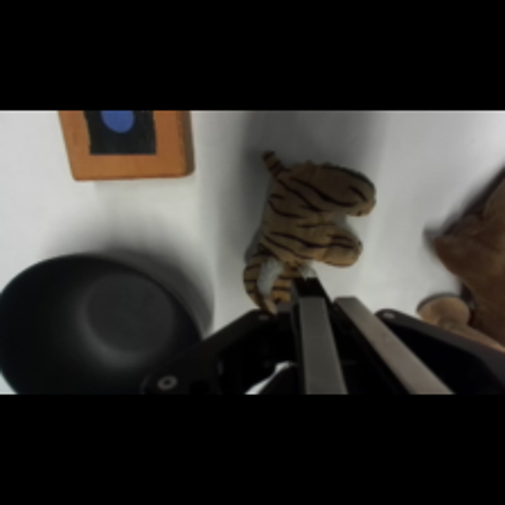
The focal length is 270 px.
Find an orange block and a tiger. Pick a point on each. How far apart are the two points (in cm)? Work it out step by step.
Orange block: at (127, 143), depth ≈ 20.6 cm
Tiger: at (307, 226), depth ≈ 21.2 cm
Difference in the image plane ≈ 15.1 cm
Depth difference = 21.2 - 20.6 = 0.6 cm
Straight-line distance = √(difference in the image plane² + depth difference²) = √(15.1² + 0.6²) = 15.1 cm
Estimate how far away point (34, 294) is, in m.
0.241
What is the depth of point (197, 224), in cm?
26.2
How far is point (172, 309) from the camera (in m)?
0.289
